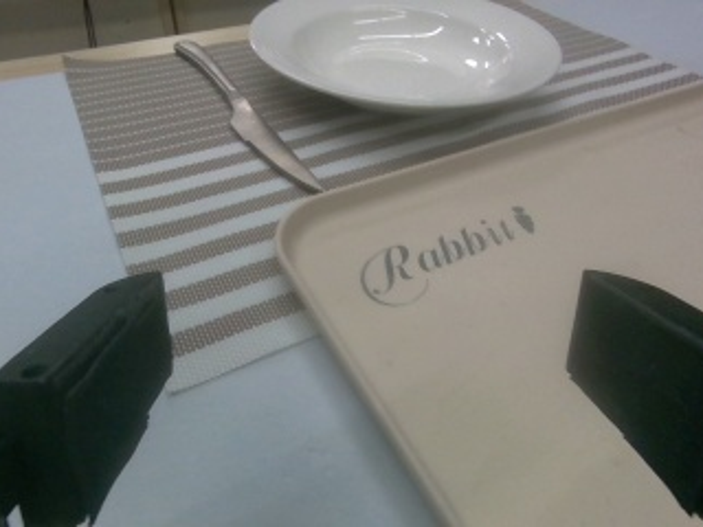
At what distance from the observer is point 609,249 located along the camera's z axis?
23.5 centimetres

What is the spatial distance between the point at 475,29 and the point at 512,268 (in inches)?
9.42

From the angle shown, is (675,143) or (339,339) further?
(675,143)

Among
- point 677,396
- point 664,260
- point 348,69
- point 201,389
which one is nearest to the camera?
point 677,396

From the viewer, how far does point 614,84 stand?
37.1 centimetres

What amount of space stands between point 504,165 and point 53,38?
1.261m

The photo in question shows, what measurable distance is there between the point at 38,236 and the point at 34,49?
3.951ft

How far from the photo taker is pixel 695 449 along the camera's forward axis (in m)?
0.070

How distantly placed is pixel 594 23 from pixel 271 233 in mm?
421

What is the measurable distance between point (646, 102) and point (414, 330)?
0.257m

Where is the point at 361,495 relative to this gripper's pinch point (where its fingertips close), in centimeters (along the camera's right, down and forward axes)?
(0.0, 6.5, 3.6)

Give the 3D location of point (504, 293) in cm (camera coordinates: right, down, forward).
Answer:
(6.6, 1.3, 21.0)

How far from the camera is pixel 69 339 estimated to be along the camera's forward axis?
65 mm

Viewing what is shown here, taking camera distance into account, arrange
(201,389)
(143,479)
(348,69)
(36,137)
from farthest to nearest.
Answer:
(348,69) → (36,137) → (201,389) → (143,479)

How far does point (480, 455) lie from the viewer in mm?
160

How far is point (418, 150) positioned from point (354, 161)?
41mm

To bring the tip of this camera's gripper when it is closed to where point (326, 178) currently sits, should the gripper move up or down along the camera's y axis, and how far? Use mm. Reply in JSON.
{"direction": "up", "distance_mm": 54}

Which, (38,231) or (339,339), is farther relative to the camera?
(38,231)

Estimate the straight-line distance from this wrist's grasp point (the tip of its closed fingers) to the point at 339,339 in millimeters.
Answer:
68

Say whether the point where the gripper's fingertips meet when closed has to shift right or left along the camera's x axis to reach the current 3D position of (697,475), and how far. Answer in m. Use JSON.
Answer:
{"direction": "right", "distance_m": 0.046}

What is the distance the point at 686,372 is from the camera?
72 millimetres

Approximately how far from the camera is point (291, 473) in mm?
152

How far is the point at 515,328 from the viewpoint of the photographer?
0.198 m

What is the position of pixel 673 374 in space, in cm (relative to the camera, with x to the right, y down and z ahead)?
(4.8, 1.7, 7.4)

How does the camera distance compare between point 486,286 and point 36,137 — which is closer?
point 486,286

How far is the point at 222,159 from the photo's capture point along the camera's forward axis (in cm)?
27.1

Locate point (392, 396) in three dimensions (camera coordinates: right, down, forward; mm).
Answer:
(14, 48, 172)
